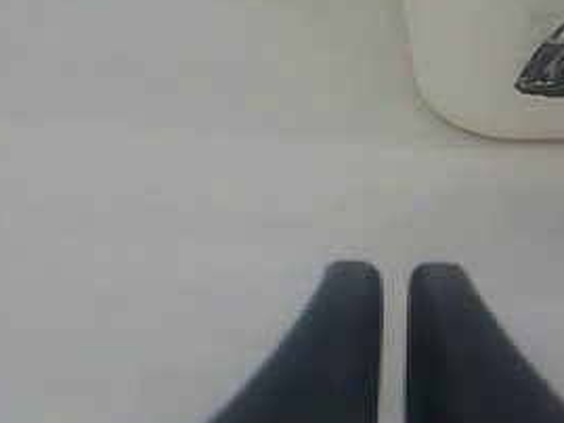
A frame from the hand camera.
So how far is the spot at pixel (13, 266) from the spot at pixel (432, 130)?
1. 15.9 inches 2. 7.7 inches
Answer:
2
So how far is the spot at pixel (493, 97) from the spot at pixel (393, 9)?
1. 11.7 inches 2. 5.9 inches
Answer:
2
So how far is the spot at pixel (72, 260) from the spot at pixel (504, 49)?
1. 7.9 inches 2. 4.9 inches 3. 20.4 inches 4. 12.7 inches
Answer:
1
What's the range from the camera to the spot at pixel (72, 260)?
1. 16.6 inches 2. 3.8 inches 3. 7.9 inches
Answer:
1
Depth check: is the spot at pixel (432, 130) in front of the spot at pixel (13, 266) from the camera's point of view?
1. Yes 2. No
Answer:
2
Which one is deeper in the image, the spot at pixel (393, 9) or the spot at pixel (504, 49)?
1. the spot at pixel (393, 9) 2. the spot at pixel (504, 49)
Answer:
1
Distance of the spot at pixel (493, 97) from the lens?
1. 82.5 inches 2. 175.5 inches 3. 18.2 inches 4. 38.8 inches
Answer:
3
